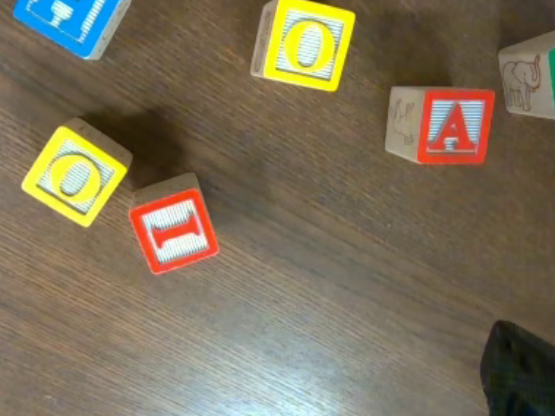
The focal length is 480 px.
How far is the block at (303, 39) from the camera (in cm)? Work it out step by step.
Physical span: about 3.0 cm
Edge pixels: (293, 83), (312, 2)
Span in pixels = sqrt((312 - 293)^2 + (83 - 2)^2) = 83 px
Depth = focal length * physical span / span in pixels = 480 * 3.0 / 83 = 17.3 cm
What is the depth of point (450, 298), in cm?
24.7
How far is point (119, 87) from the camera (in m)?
0.20
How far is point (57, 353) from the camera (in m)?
0.23
